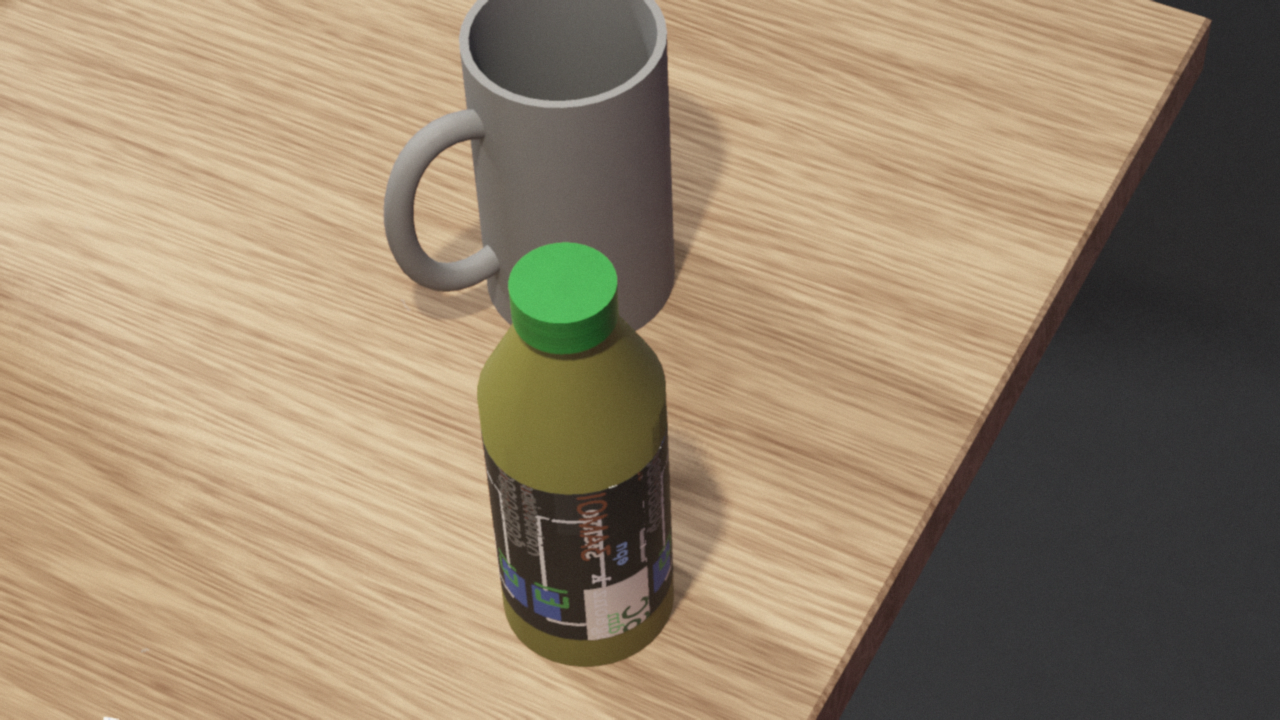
Does the mug at column 555, row 147 fall at a range of less than 1 m from the camera? yes
Which one is closer up, the bottle at column 577, row 464 or the spot at column 262, row 122? the bottle at column 577, row 464
How much more distant than the spot at column 517, row 603 is the spot at column 903, row 203? Answer in metres. around 0.14 m
Could you figure out which of the spot at column 1124, row 429 and the spot at column 330, row 515 is farther away? the spot at column 1124, row 429
